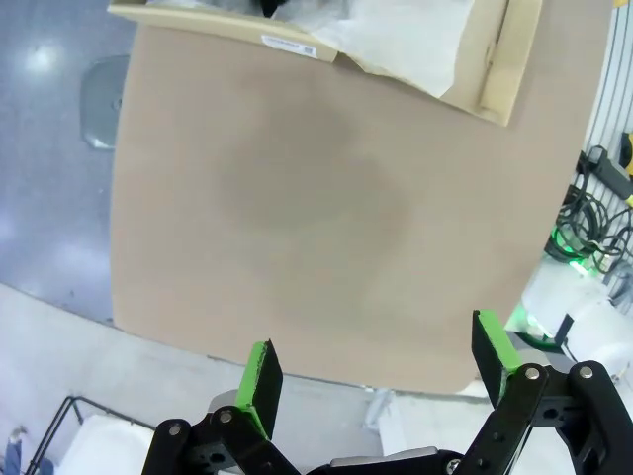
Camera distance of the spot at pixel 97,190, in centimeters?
127.6 cm.
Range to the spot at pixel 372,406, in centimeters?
167.7 cm.
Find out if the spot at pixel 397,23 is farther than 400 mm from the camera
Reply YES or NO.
NO.
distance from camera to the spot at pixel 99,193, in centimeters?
128.3 cm.
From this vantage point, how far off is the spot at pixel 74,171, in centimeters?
123.7 cm.
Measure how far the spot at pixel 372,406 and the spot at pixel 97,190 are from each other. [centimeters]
162.6 cm.
